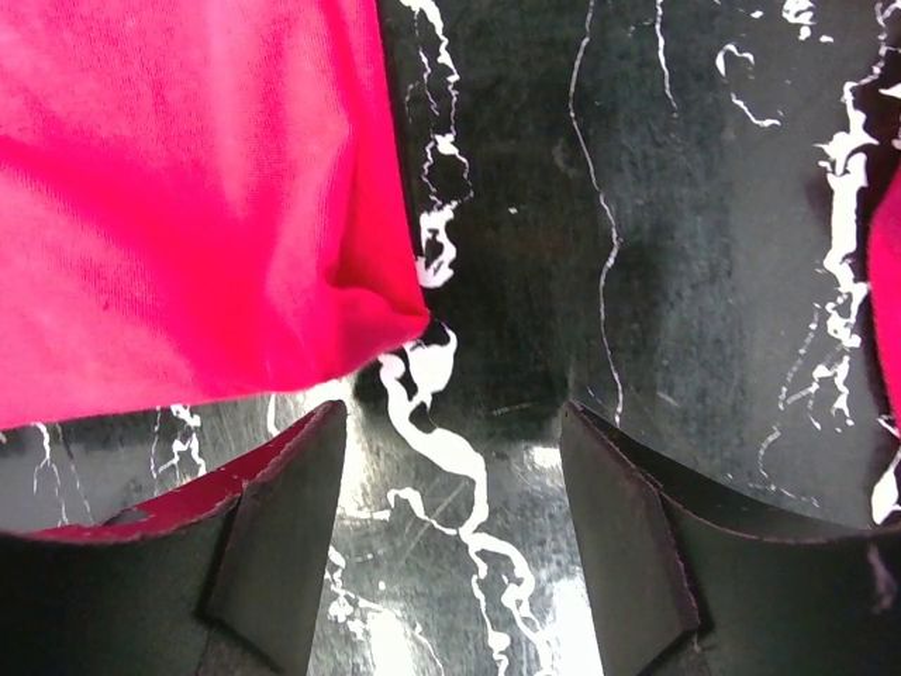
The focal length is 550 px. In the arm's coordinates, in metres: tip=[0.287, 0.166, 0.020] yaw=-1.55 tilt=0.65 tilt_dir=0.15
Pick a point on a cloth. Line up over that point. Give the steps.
Cloth: pixel (204, 235)
Going straight down, the gripper lands at: (454, 401)
Gap right in the image ≈ -0.064 m
Gap up in the image ≈ 0.048 m
Image right, in the arm's axes = (cos(yaw), sin(yaw)) = (cos(-1.55), sin(-1.55)) = (0.021, -1.000)
Image up, in the arm's axes = (-sin(yaw), cos(yaw)) = (1.000, 0.021)
Move = gap right * image right + gap up * image up = -0.064 * (0.021, -1.000) + 0.048 * (1.000, 0.021) = (0.047, 0.065) m
Target = tip + move = (0.287, 0.166) + (0.047, 0.065) = (0.334, 0.231) m
Distance to move = sqrt(0.047^2 + 0.065^2) = 0.080 m
Already lined up (within 0.02 m)? 0.080 >= 0.02, so no
